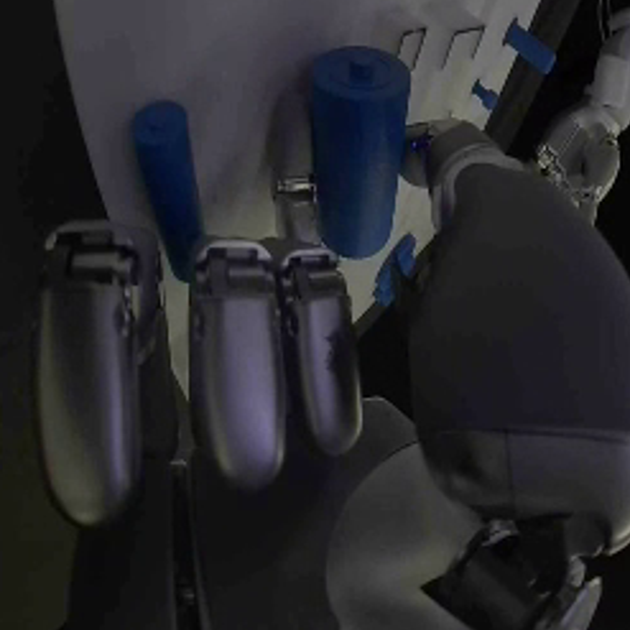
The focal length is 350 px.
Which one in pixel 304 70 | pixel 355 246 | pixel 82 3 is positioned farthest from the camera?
pixel 355 246

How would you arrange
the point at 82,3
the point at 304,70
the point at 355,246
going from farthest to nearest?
the point at 355,246
the point at 304,70
the point at 82,3

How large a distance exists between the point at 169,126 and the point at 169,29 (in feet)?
0.063

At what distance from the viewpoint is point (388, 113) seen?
0.302 ft

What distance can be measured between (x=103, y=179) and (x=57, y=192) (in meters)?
0.013

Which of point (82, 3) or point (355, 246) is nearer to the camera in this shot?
point (82, 3)

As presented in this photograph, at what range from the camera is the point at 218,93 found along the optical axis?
0.090 metres

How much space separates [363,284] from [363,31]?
23.9cm

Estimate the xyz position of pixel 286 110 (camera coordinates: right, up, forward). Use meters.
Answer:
(-0.011, 0.059, 0.115)

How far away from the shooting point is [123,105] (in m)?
0.072

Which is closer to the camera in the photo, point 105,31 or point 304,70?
point 105,31

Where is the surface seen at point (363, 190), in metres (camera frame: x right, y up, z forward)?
(0.016, 0.034, 0.113)

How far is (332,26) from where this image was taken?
0.100m

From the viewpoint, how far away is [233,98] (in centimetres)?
9.5

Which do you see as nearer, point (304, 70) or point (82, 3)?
point (82, 3)

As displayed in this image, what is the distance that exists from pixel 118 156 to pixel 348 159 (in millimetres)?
69

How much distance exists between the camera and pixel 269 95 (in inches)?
4.09

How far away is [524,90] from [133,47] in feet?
1.875

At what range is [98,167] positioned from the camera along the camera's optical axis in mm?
78

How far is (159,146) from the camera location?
0.245 feet

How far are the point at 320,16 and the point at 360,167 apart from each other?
0.044m

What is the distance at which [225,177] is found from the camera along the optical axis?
4.55 inches

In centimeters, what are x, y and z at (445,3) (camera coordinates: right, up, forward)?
(6.5, 12.4, 13.3)
